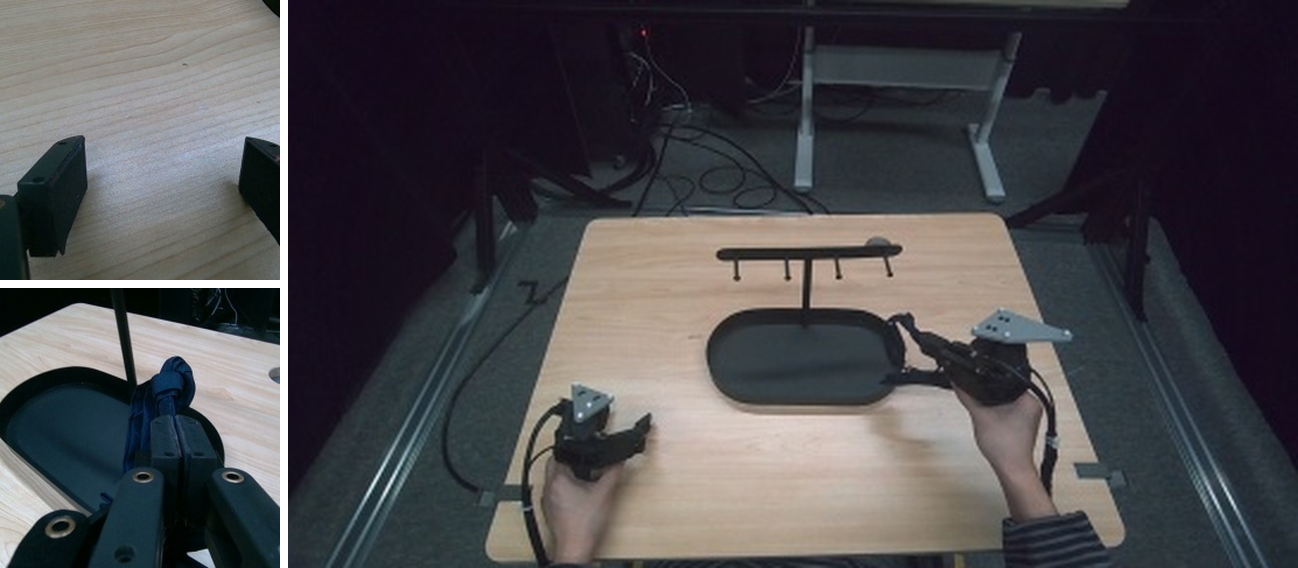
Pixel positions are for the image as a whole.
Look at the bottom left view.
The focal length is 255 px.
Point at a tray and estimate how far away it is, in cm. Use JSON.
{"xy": [63, 422], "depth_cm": 32.8}
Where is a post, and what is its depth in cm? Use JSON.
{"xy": [124, 335], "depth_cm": 25.8}
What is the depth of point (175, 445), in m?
0.088
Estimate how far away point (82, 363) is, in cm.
43.5
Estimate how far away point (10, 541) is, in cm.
22.5
